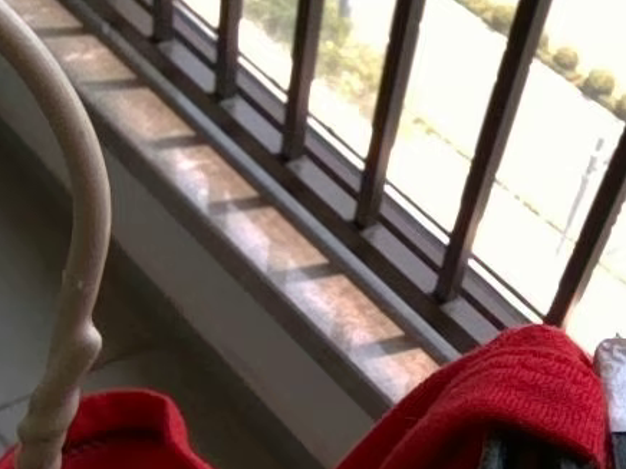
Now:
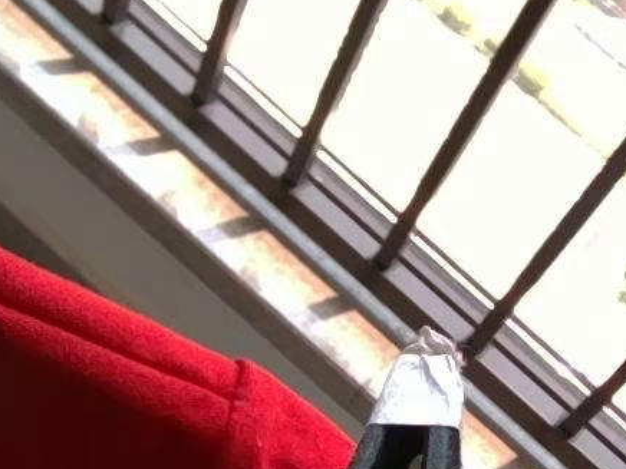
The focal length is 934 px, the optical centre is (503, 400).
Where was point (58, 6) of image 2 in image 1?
[317, 215]
